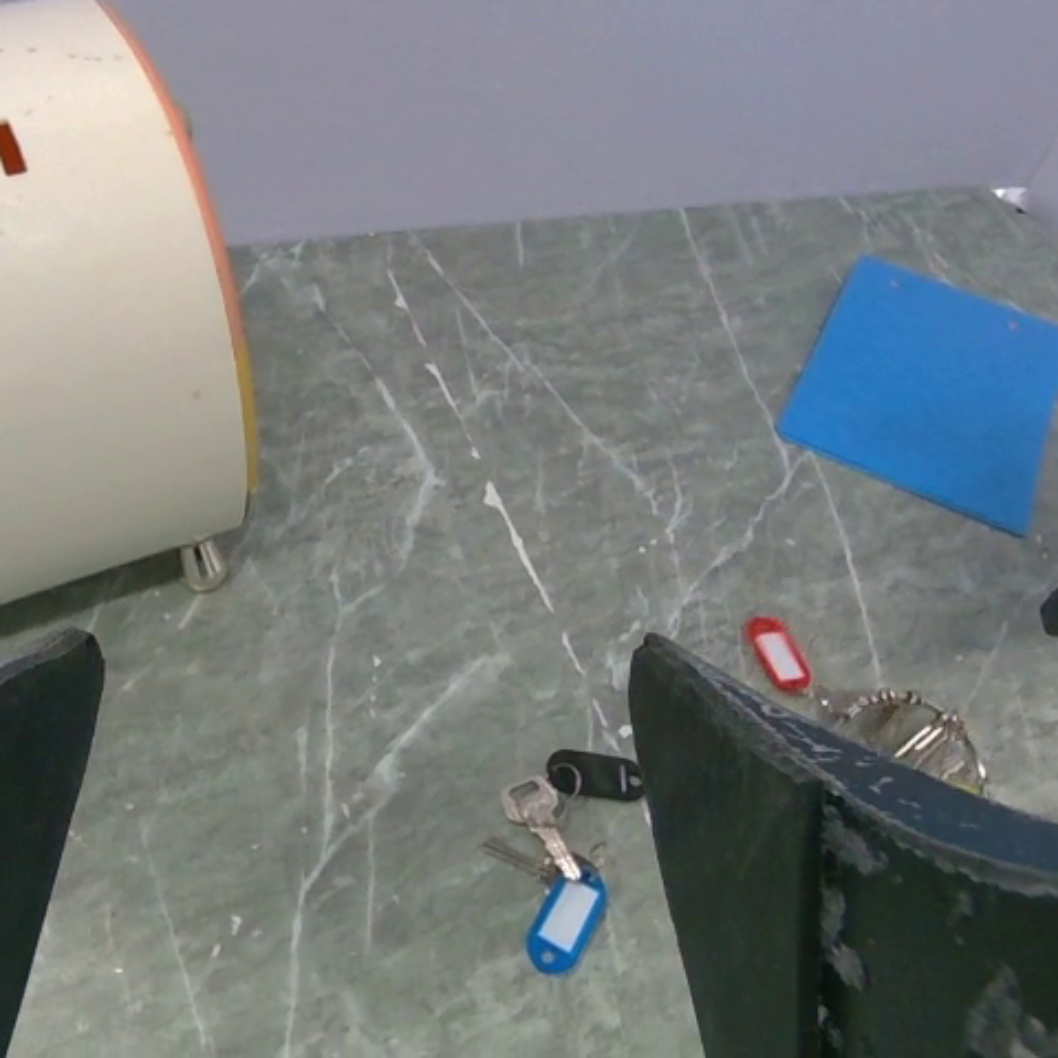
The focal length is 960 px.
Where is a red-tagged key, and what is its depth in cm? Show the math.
Location: (781, 660)
Edge pixels: (759, 618), (800, 691)
Size in pixels = √((800 - 759)² + (691 - 618)²) = 84 px
Actual size ≈ 4.5 cm
Depth = focal length × actual size / size in pixels = 960 × 4.5 / 84 = 51.4 cm
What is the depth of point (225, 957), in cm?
38.5
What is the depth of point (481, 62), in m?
0.67
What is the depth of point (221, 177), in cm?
67.8
